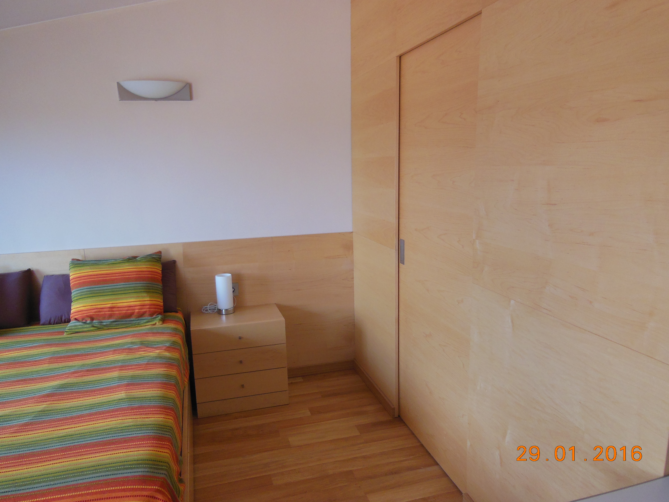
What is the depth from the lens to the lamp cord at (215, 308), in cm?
315.2
